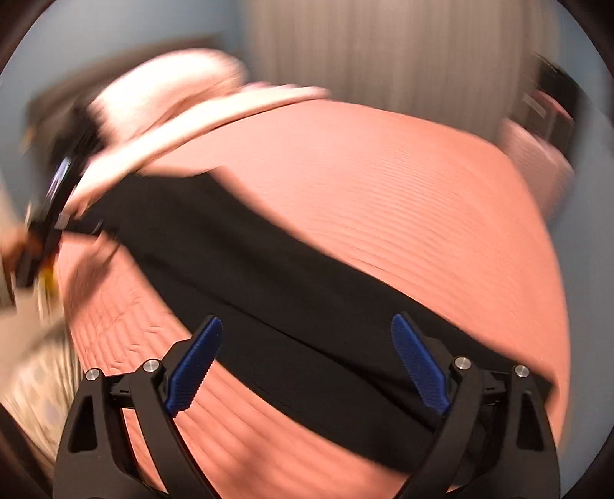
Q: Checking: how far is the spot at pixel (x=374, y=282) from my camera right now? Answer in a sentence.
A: The spot at pixel (x=374, y=282) lies at roughly 30.0 centimeters from the camera.
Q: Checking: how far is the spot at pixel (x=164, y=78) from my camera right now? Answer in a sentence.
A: The spot at pixel (x=164, y=78) lies at roughly 68.7 centimeters from the camera.
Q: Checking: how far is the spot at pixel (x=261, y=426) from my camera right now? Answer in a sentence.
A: The spot at pixel (x=261, y=426) lies at roughly 18.9 centimeters from the camera.
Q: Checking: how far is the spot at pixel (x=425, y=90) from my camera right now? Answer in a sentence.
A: The spot at pixel (x=425, y=90) lies at roughly 116.7 centimeters from the camera.
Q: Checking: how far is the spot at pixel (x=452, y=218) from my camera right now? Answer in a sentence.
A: The spot at pixel (x=452, y=218) lies at roughly 39.4 centimeters from the camera.
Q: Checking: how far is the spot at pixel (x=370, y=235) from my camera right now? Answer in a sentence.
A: The spot at pixel (x=370, y=235) lies at roughly 36.1 centimeters from the camera.
